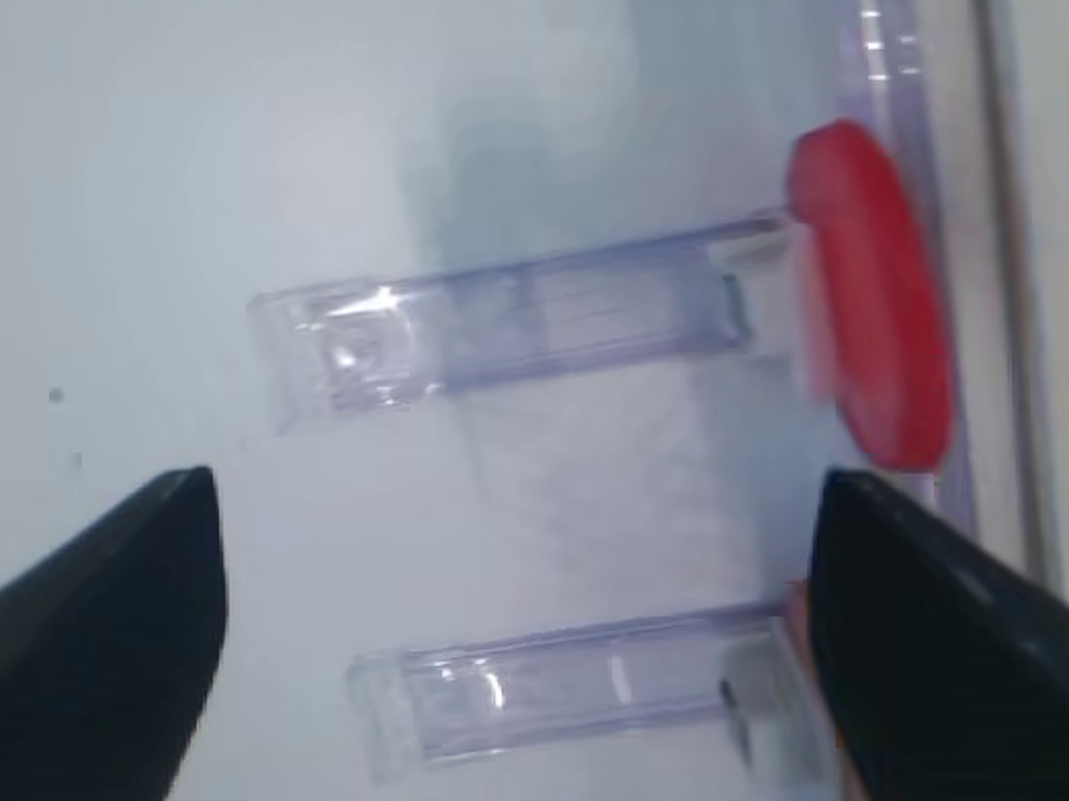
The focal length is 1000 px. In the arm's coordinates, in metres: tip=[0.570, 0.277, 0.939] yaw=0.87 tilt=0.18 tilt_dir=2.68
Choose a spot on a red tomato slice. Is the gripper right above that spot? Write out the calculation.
Red tomato slice: at (871, 324)
Spot straight below the gripper: (533, 264)
Error right in the picture ≈ 0.072 m
Error up in the picture ≈ -0.001 m
Picture right, in the arm's axes = (cos(yaw), sin(yaw)) = (cos(0.87), sin(0.87)) = (0.645, 0.764)
Picture up, in the arm's axes = (-sin(yaw), cos(yaw)) = (-0.764, 0.645)
Move = error right × picture right + error up × picture up = 0.072 × (0.645, 0.764) + (-0.001) × (-0.764, 0.645) = (0.047, 0.054) m
New position = tip + move = (0.570, 0.277) + (0.047, 0.054) = (0.617, 0.331) m
Length of the move = √(0.047² + 0.054²) = 0.072 m
Lined up (within 0.02 m)? 0.072 ≥ 0.02, so no
